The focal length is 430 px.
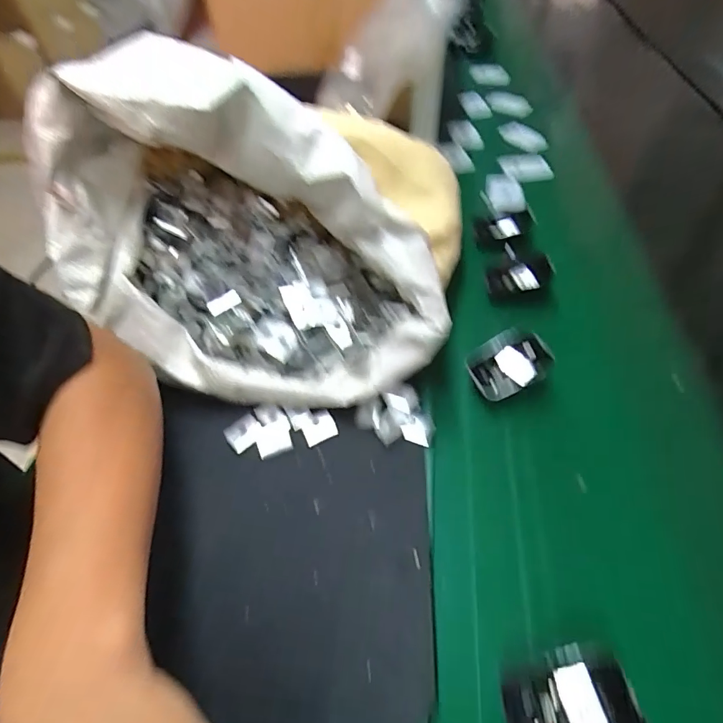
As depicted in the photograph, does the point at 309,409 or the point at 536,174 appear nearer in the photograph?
the point at 309,409

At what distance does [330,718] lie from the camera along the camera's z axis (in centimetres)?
25.5

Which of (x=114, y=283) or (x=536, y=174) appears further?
(x=536, y=174)

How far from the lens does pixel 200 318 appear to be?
0.399 metres

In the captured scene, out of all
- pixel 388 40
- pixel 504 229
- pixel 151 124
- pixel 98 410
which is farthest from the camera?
pixel 388 40

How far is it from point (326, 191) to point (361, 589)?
29.5cm

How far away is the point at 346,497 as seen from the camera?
1.100 ft

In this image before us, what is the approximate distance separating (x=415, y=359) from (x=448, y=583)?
221mm

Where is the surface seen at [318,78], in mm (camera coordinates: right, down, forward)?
(-67, -445, 675)

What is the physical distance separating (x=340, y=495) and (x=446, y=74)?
885mm

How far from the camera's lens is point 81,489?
24.6cm

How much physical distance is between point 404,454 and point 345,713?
172mm

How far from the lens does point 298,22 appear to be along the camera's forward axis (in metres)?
0.782

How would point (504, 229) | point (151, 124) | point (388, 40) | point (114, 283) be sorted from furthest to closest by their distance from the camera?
1. point (388, 40)
2. point (504, 229)
3. point (114, 283)
4. point (151, 124)

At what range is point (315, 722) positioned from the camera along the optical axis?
0.254m

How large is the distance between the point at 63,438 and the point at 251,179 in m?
0.242

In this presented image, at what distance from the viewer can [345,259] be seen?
41.8cm

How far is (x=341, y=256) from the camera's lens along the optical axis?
417 millimetres

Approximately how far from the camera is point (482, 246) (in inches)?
21.00

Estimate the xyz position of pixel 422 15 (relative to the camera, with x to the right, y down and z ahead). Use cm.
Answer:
(8.6, -48.9, 60.7)

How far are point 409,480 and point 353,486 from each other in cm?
4.5

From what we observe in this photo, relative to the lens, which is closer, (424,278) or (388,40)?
(424,278)

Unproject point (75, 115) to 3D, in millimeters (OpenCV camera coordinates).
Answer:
(-215, -185, 324)
